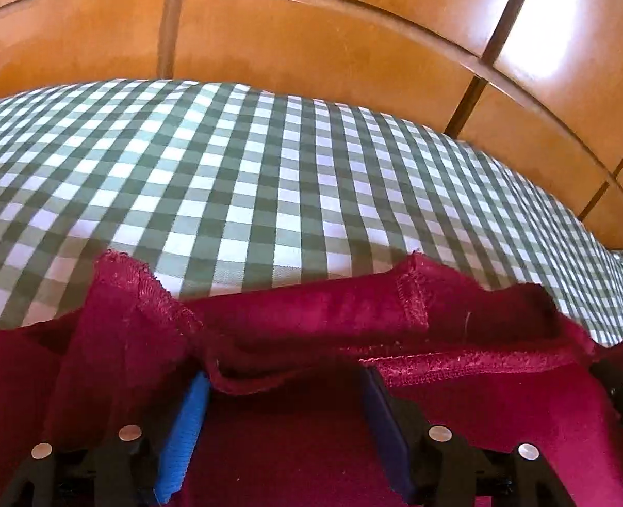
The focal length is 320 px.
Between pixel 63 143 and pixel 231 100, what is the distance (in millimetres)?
164

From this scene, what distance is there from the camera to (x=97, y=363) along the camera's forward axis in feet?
0.286

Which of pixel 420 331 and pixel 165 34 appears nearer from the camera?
pixel 420 331

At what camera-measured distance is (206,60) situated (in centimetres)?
32.8

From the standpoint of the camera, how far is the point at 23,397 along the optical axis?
2.92 inches

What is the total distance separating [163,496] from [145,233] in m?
0.138

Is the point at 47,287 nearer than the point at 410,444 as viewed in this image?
No

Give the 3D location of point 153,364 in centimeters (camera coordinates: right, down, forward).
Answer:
(-5.7, 4.0, 10.1)

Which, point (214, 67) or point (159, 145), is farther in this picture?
point (214, 67)

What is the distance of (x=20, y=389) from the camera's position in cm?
7.5

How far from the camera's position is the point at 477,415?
0.393 ft

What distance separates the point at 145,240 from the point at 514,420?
0.214 meters

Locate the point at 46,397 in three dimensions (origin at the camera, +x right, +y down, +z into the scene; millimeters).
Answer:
(-100, 51, 80)

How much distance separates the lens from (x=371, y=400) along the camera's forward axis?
99 millimetres

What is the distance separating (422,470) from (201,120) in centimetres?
28.1

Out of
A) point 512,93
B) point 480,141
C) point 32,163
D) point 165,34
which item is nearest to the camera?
point 32,163

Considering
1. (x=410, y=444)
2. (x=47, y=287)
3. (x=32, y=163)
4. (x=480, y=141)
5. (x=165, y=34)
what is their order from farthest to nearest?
(x=480, y=141) → (x=165, y=34) → (x=32, y=163) → (x=47, y=287) → (x=410, y=444)

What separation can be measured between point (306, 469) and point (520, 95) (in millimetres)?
498

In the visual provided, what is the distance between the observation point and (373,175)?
0.267m

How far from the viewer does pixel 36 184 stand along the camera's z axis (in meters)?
0.155

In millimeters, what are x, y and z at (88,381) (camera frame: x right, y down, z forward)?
(-76, 42, 82)

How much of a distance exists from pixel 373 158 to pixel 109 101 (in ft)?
0.860

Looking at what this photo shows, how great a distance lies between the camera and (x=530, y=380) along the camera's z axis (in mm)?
138
